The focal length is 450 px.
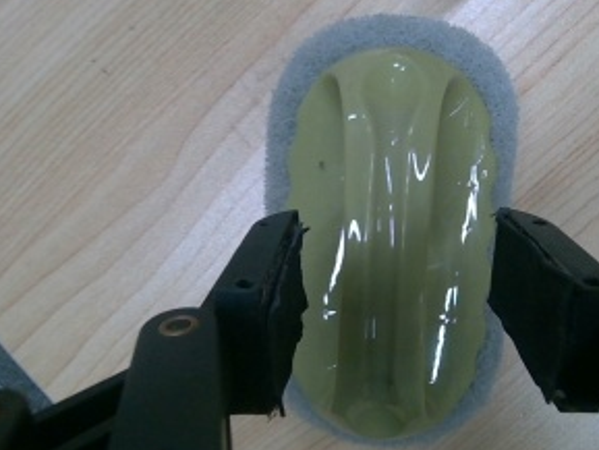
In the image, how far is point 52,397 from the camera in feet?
0.625

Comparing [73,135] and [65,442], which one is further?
[73,135]

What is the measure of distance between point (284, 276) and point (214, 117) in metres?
0.101

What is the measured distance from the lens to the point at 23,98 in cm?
18.3

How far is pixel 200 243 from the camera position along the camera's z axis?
0.567 ft

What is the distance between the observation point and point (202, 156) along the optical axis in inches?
6.70

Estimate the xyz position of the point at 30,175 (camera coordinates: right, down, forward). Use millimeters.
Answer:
(-102, -19, 185)

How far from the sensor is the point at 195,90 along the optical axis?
0.169 m

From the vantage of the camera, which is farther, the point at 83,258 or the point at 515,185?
the point at 83,258

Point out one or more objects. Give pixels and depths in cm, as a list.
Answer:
- oval scrubber [390,229]: 9.5 cm
- wooden counter [69,96]: 17.9 cm

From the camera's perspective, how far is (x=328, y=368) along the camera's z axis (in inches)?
4.17

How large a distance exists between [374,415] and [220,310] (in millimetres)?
51

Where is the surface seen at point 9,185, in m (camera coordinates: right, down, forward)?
(-0.111, -0.015, 0.187)

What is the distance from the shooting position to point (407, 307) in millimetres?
98

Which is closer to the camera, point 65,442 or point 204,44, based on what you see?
point 65,442

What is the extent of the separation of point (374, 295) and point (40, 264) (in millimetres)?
146

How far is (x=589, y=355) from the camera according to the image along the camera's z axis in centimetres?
6.8

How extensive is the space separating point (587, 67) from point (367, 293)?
116 millimetres
